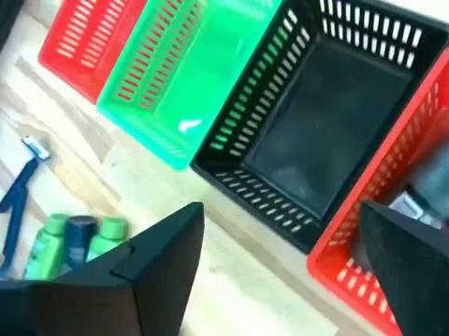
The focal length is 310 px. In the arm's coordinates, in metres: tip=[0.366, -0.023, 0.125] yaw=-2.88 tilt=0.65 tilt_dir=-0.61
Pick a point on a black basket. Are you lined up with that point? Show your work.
Black basket: at (337, 103)
Spot straight below the gripper: (337, 212)
Offset right in the picture: about -0.009 m
Offset up in the picture: about 0.085 m
Picture right, in the arm's axes = (cos(yaw), sin(yaw)) = (cos(-2.88), sin(-2.88)) = (-0.966, -0.259)
Picture up, in the arm's axes = (-sin(yaw), cos(yaw)) = (0.259, -0.966)
Move = offset right * picture right + offset up * picture up = -0.009 * (-0.966, -0.259) + 0.085 * (0.259, -0.966) = (0.031, -0.080) m
Goal = tip + move = (0.366, -0.023) + (0.031, -0.080) = (0.397, -0.103) m
Distance to move = sqrt(0.031^2 + (-0.080)^2) = 0.086 m
Lined up (within 0.02 m)? 0.086 >= 0.02, so no
